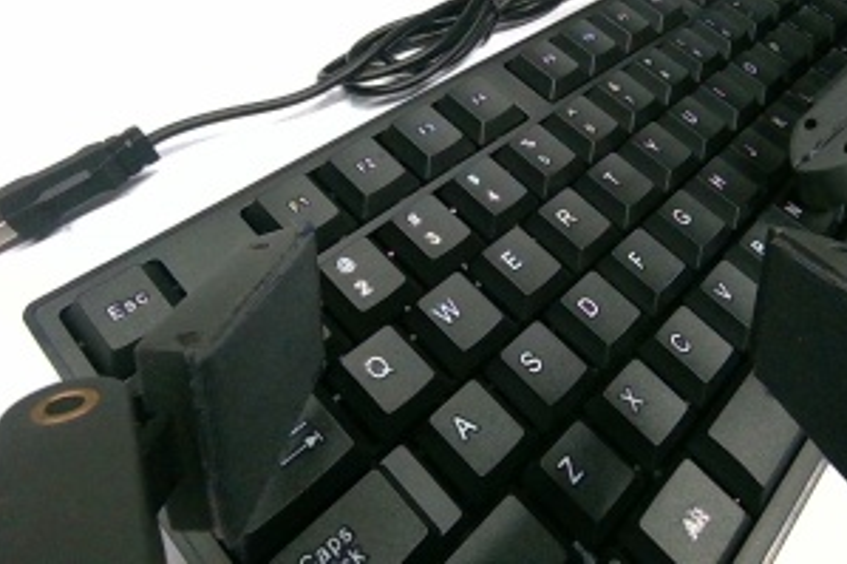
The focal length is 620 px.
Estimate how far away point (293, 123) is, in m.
0.177
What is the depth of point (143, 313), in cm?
11.4
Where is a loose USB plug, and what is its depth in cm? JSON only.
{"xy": [41, 194], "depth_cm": 13.8}
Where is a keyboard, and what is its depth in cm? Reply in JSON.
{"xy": [593, 211], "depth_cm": 14.8}
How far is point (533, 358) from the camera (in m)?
0.123
